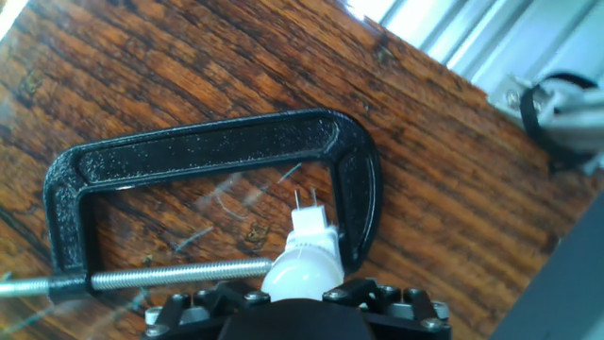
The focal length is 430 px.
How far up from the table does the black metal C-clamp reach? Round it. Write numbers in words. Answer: three centimetres
